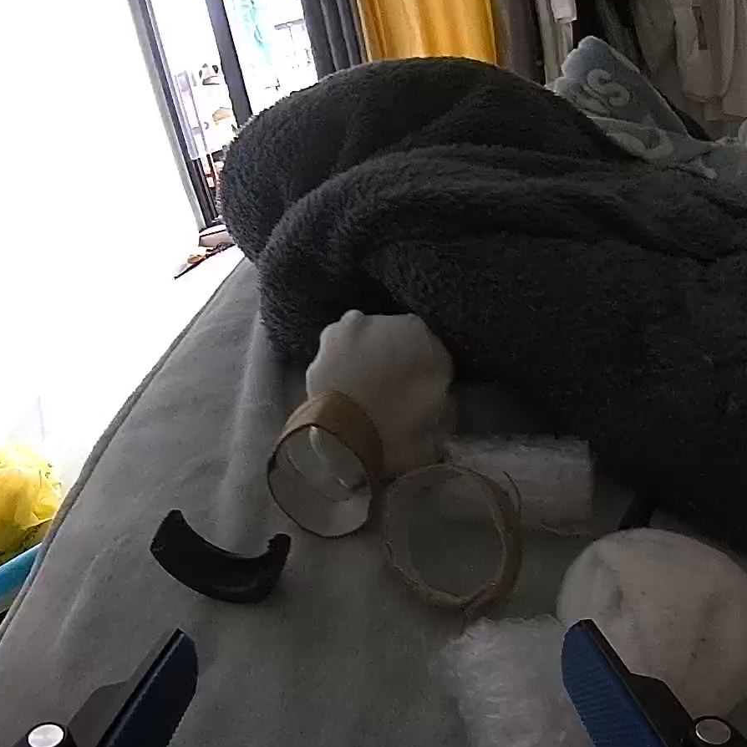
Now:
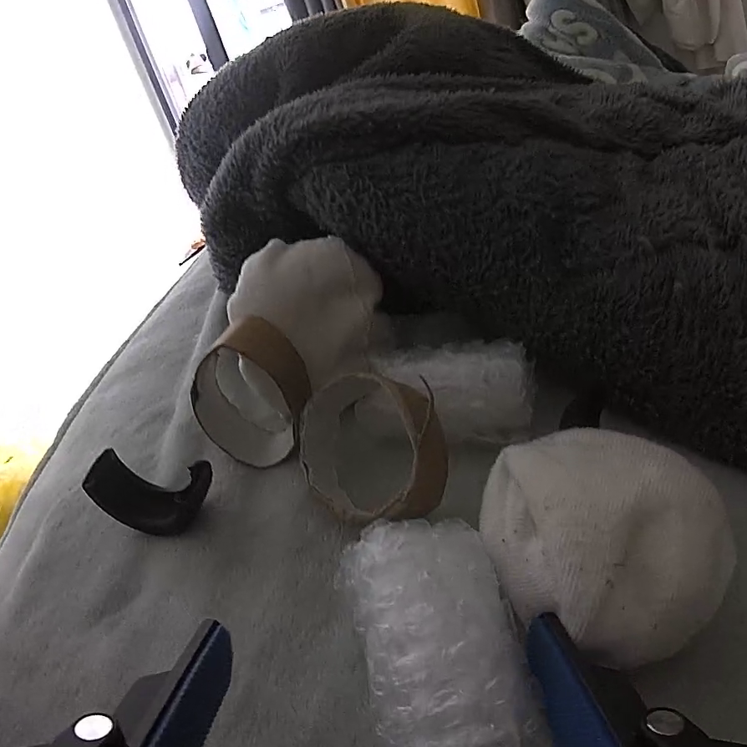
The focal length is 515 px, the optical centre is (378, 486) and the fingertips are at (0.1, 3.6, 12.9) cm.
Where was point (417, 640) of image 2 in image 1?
[528, 730]
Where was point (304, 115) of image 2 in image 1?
[393, 184]
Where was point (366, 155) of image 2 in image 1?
[453, 237]
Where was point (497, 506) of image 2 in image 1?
[582, 591]
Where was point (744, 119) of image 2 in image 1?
out of view
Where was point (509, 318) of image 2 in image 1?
[578, 417]
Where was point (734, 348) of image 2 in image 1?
out of view
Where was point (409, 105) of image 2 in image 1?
[498, 190]
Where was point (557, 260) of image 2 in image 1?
[628, 368]
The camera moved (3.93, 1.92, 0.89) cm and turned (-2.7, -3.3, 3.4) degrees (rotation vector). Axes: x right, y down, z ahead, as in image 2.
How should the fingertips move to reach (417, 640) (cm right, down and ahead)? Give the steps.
Same point in image 1: (528, 730)
Lens distortion: too large to triangulate
Depth by eye ≈ 10.8 cm
Right of the camera = (x − centre x) × depth ÷ focal length = (417 − 378) × 10.8 ÷ 515 = 0.8 cm
Down from the camera = (y − centre y) × depth ÷ focal length = (640 − 486) × 10.8 ÷ 515 = 3.2 cm
From the fingertips = (right, down, depth) − fingertips = (0.8, 3.2, 10.8) − (0.1, 3.6, 12.9) = (0.7, -0.4, -2.1) cm
Is that point where the fingertips would close? yes
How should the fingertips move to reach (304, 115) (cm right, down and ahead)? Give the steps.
Same point in image 1: (393, 184)
Lens distortion: too large to triangulate
Depth by eye ≈ 17.2 cm
Right of the camera ≈ -3.1 cm
Down from the camera ≈ -15.4 cm
From the fingertips = (right, down, depth) − fingertips = (-3.1, -15.4, 17.2) − (0.1, 3.6, 12.9) = (-3.2, -19.0, 4.3) cm
Is that point where the fingertips would close? no
